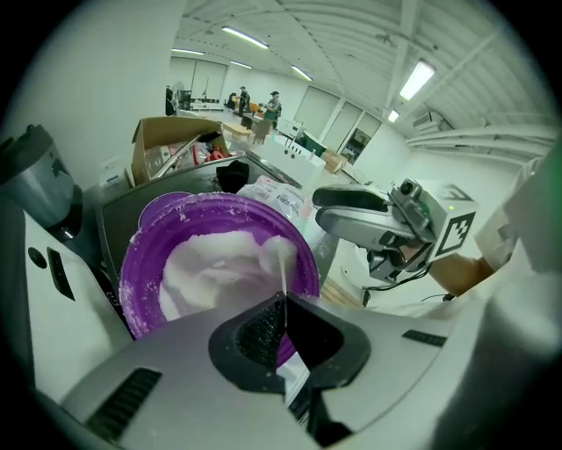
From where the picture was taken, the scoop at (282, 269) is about 12.7 cm away.
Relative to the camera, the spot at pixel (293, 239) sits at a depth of 15.0 cm.
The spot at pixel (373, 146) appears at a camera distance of 378.5 cm.
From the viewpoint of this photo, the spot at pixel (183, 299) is 11.2 cm away.
